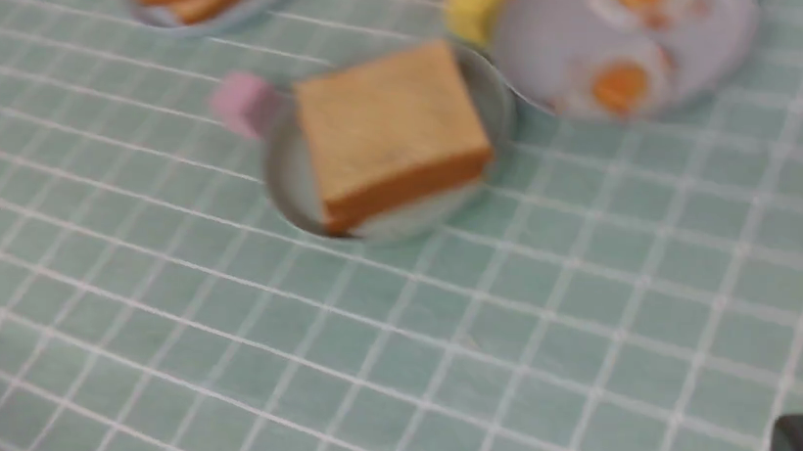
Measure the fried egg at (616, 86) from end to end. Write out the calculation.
Real span ≈ 8.5 cm
Edge pixels: (558, 104), (675, 69)
Span in the image = √((675 - 558)² + (104 - 69)²) = 122 px
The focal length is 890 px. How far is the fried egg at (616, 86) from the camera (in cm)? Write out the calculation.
Depth = focal length · real span / span in the image = 890 · 8.5 / 122 = 62.0 cm
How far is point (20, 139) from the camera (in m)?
0.765
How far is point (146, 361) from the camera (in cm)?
60.7
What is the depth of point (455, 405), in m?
0.533
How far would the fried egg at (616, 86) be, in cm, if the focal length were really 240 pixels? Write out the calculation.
Depth = focal length · real span / span in the image = 240 · 8.5 / 122 = 16.7 cm
